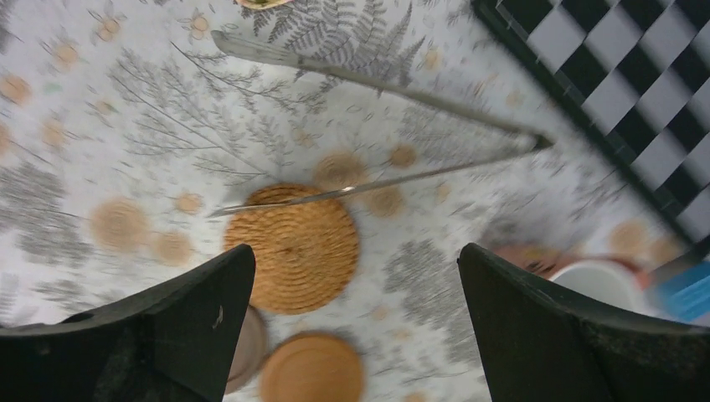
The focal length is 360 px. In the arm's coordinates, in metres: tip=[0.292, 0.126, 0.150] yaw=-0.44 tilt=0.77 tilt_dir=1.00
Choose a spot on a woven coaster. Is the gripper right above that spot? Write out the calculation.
Woven coaster: at (301, 239)
Going straight down, the gripper lands at: (336, 207)
Offset right in the picture ~ -0.028 m
Offset up in the picture ~ -0.024 m
Picture right, in the arm's axes = (cos(yaw), sin(yaw)) = (cos(-0.44), sin(-0.44)) = (0.905, -0.426)
Picture up, in the arm's axes = (-sin(yaw), cos(yaw)) = (0.426, 0.905)
Move = offset right * picture right + offset up * picture up = -0.028 * (0.905, -0.426) + (-0.024) * (0.426, 0.905) = (-0.036, -0.010) m
New position = tip + move = (0.292, 0.126) + (-0.036, -0.010) = (0.256, 0.116) m
Length of the move = sqrt((-0.036)**2 + (-0.010)**2) = 0.037 m
Lined up (within 0.02 m)? 0.037 >= 0.02, so no
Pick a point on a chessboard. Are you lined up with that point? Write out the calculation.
Chessboard: at (614, 54)
Going straight down, the gripper lands at: (336, 207)
Offset right in the picture ~ 0.228 m
Offset up in the picture ~ 0.123 m
Picture right, in the arm's axes = (cos(yaw), sin(yaw)) = (cos(-0.44), sin(-0.44)) = (0.905, -0.426)
Picture up, in the arm's axes = (-sin(yaw), cos(yaw)) = (0.426, 0.905)
Move = offset right * picture right + offset up * picture up = 0.228 * (0.905, -0.426) + 0.123 * (0.426, 0.905) = (0.259, 0.014) m
New position = tip + move = (0.292, 0.126) + (0.259, 0.014) = (0.551, 0.140) m
Length of the move = sqrt(0.259**2 + 0.014**2) = 0.259 m
Lined up (within 0.02 m)? 0.259 >= 0.02, so no
